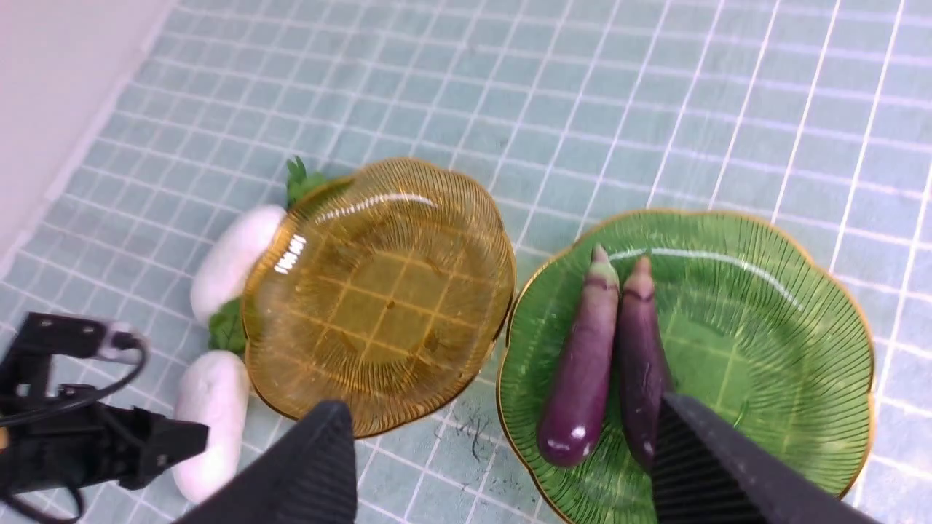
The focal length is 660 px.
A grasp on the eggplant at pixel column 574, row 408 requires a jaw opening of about 4 cm.
